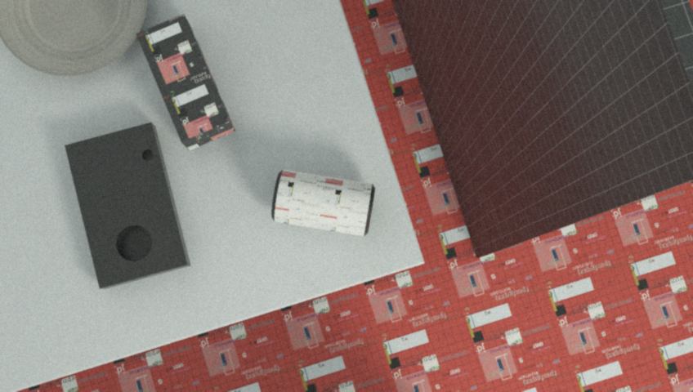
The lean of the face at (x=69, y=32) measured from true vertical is 90 degrees.
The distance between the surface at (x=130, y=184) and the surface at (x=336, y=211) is 26.5 cm.
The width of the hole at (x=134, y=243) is 4.5 cm.
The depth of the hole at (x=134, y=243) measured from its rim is 2.4 cm.
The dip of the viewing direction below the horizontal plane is 83 degrees.
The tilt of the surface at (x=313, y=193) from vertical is 80 degrees.
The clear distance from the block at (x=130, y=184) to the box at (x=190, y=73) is 2.8 cm.
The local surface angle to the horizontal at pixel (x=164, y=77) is 0 degrees.
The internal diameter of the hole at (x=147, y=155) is 1.4 cm.
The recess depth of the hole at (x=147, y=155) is 1.1 cm.
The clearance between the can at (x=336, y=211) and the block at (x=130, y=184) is 11.7 cm.
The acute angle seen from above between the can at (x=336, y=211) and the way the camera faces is 81 degrees.
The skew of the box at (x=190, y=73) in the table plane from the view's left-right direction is 67 degrees.
